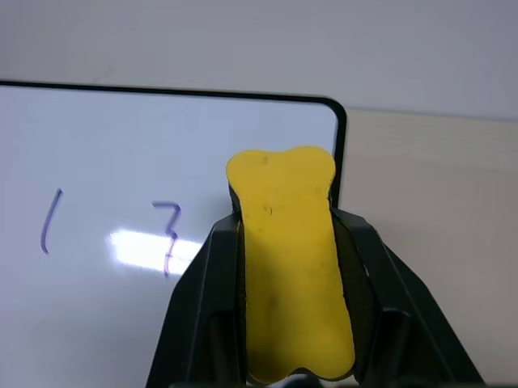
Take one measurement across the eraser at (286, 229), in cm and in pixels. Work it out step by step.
Physical span ~ 6.4 cm
Opposite edges: (278, 151), (301, 367)
Span in the image = sqrt((301 - 278)**2 + (367 - 151)**2) = 217 px
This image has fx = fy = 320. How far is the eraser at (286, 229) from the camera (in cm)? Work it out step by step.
Depth = focal length * physical span / span in the image = 320 * 6.4 / 217 = 9.4 cm
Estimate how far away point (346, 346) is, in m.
0.077
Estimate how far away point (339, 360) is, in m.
0.076
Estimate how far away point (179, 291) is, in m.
0.067
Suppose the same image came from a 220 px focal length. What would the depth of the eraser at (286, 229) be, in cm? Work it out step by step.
Depth = focal length * physical span / span in the image = 220 * 6.4 / 217 = 6.5 cm
